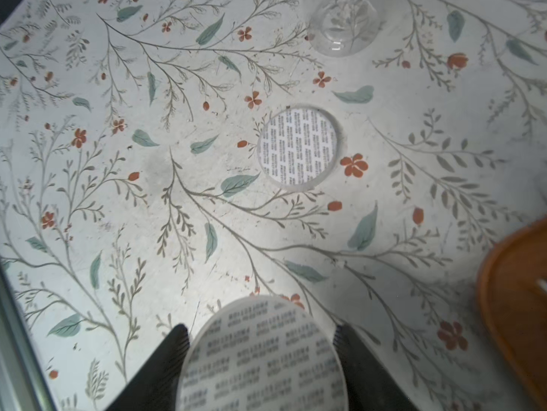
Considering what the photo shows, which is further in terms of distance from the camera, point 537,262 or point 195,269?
point 195,269

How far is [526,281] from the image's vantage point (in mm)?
136

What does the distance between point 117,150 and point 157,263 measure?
107 millimetres

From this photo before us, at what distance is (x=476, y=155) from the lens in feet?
0.51

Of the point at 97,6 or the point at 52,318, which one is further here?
the point at 97,6

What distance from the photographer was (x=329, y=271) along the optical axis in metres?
0.16

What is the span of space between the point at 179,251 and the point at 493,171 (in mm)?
211

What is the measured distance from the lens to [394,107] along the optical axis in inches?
6.84

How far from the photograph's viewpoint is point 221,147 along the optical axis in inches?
7.89

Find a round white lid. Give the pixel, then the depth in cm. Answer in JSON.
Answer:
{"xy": [263, 370], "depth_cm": 8.0}

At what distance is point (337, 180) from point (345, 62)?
8.7 centimetres

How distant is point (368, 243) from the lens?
0.529ft

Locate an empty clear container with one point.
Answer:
(345, 15)

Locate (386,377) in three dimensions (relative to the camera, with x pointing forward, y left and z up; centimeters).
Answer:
(7.0, -3.0, -4.3)

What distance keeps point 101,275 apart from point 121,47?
21.3cm

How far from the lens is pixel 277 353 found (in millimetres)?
82

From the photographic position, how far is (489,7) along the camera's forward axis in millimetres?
171

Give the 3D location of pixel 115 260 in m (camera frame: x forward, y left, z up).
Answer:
(0.202, 0.129, -0.042)
